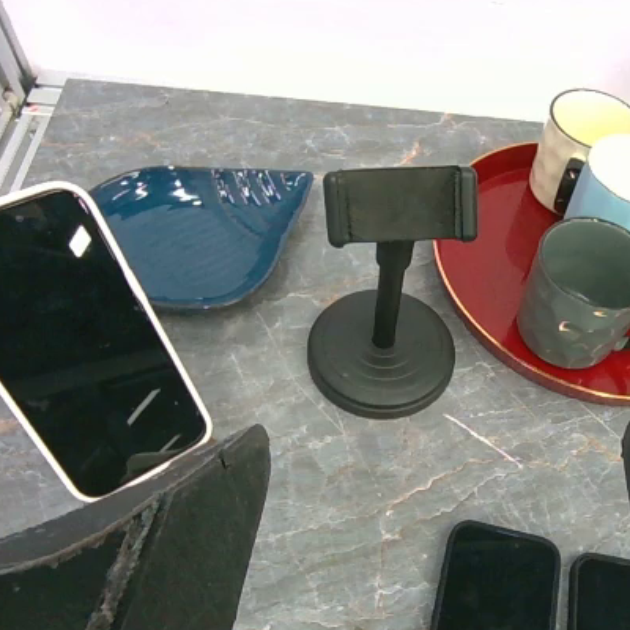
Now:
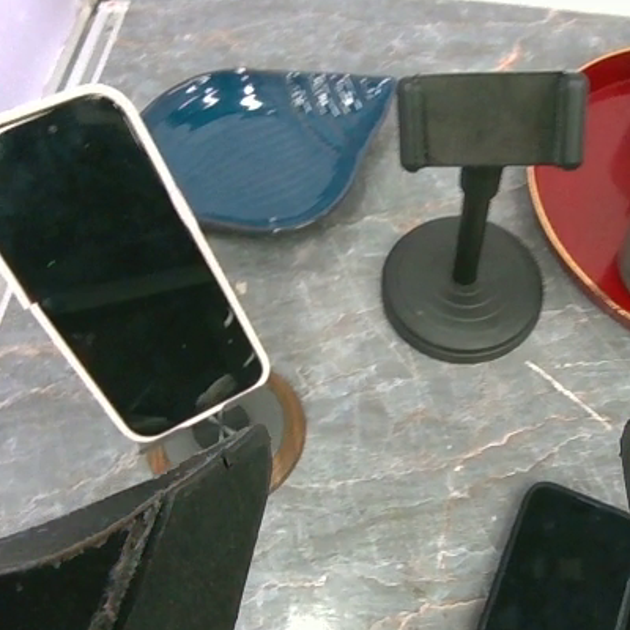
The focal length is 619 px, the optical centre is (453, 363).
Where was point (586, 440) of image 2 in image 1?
[502, 479]
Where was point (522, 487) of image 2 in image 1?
[448, 526]
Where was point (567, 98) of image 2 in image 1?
[462, 186]
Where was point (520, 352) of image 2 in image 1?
[437, 405]
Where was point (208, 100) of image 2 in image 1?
[139, 192]
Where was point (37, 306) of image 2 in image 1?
out of view
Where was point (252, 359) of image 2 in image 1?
[197, 419]
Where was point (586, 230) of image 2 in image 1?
[488, 297]
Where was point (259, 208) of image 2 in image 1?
[189, 289]
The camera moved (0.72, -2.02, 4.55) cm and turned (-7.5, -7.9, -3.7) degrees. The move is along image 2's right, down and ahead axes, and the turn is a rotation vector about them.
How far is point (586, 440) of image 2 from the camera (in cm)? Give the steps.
Match in image 1: (502, 479)
Lens distortion: small
Without the rotation = (502, 479) rotated by (7.5, 7.9, 3.7) degrees = (583, 404)
Parallax in y = 404 - 440 = -36 px
Pixels from centre = 404 - 363 = 41 px
Depth = (focal length · move down - pixels from centre · move ahead) / parallax = (619 · (-2.02) - 41 · 4.55) / (-36) = (-1250.38 - 186.55) / (-36) = -1436.93 / (-36) = 39.9 cm
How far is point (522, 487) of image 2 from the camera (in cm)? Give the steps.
Match in image 1: (448, 526)
Lens distortion: small
Without the rotation = (448, 526) rotated by (7.5, 7.9, 3.7) degrees = (525, 445)
Parallax in y = 445 - 487 = -42 px
Pixels from centre = 445 - 363 = 82 px
Depth = (focal length · move down - pixels from centre · move ahead) / parallax = (619 · (-2.02) - 82 · 4.55) / (-42) = (-1250.38 - 373.1) / (-42) = -1623.48 / (-42) = 38.7 cm
